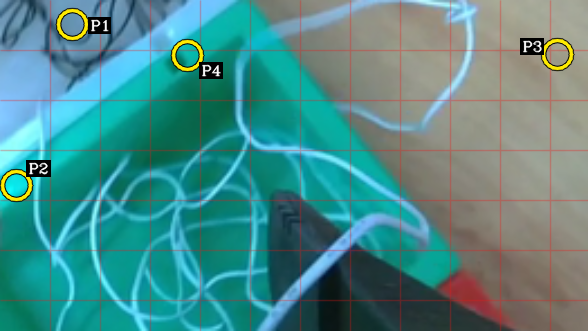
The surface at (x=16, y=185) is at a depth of 254mm.
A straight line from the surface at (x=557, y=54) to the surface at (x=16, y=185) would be 245mm long.
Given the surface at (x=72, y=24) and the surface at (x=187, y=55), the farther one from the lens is the surface at (x=72, y=24).
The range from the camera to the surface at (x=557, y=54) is 356mm.
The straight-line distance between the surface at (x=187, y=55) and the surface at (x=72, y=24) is 96mm.
